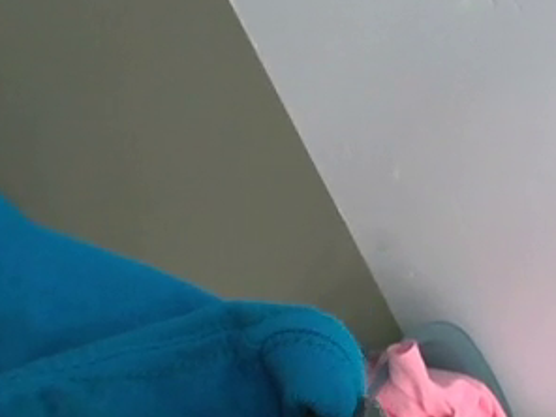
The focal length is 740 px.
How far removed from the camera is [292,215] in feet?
1.749

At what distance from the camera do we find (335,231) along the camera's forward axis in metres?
0.566

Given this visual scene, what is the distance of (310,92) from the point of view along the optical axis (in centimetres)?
51.4

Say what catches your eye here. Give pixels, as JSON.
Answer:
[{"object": "blue t-shirt", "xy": [8, 361]}]

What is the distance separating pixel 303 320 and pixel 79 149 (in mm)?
303

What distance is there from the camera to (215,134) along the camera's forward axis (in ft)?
1.601

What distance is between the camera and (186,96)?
1.554 ft

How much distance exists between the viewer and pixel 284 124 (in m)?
0.533

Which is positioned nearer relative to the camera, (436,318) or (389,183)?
(389,183)

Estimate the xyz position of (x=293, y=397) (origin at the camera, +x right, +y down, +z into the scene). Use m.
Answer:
(0.003, 0.035, 0.133)

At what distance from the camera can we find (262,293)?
509 millimetres

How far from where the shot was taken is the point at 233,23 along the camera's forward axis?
50.4 centimetres

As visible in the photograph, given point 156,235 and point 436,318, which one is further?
point 436,318

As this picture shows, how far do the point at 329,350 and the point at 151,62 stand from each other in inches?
13.67

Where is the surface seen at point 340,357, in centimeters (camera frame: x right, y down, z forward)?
(1.2, 2.8, 13.7)

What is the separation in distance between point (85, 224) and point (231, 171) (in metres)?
0.113

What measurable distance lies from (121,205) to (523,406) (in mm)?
380

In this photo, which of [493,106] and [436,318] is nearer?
[493,106]
